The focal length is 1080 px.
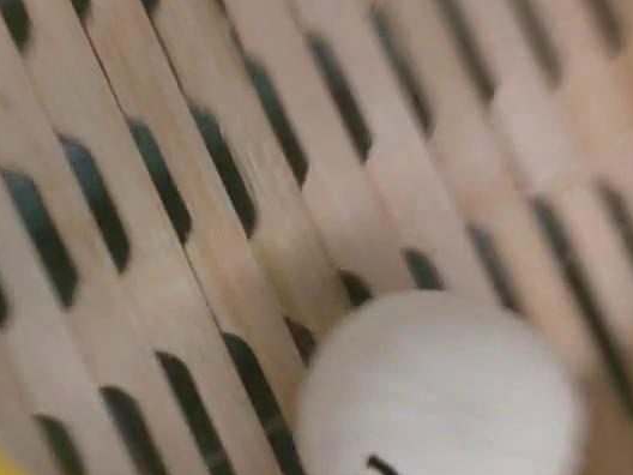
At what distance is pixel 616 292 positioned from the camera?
230 millimetres

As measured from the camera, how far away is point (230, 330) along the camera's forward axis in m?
0.22

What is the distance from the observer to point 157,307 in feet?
0.72

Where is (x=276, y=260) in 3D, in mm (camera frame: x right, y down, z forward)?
(-8, 5, 221)

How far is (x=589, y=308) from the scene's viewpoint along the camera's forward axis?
23.4 cm

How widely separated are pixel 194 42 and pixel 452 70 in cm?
5.3

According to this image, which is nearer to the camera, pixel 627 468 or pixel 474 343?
pixel 474 343

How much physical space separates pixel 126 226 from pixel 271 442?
0.178 ft

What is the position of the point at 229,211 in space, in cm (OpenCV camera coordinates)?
(-1.8, -0.5, 22.2)

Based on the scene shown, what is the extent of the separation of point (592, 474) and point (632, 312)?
3.4 cm

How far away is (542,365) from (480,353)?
12 mm

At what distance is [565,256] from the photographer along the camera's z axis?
23.4 cm

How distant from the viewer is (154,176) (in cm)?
22.7

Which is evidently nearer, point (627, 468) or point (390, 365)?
point (390, 365)

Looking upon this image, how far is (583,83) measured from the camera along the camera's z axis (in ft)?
0.77

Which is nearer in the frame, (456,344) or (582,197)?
(456,344)

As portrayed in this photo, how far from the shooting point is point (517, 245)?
23.0cm

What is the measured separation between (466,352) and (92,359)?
0.240 ft

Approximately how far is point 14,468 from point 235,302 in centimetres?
5.9

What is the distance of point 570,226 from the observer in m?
0.23

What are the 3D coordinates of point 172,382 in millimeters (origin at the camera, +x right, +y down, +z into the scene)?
(-30, 30, 222)
